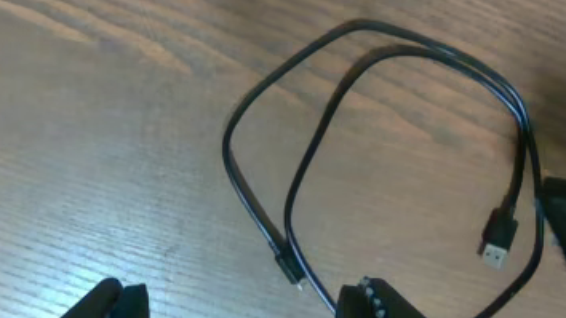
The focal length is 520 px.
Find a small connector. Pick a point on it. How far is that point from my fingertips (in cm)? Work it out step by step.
Where the fingertips would meet: pixel (239, 309), depth ≈ 9.5 cm
Small connector: pixel (502, 226), depth ≈ 33.7 cm
Forward = object depth − fingertip depth = 33.7 − 9.5 = 24.2 cm
Right of the fingertips ≈ 16.9 cm
Down from the fingertips ≈ 3.2 cm
Straight-line distance = √(forward² + right² + down²) = √(24.2² + 16.9² + 3.2²) = 29.7 cm
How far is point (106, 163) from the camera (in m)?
0.32
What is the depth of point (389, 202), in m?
0.34
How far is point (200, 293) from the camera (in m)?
0.32
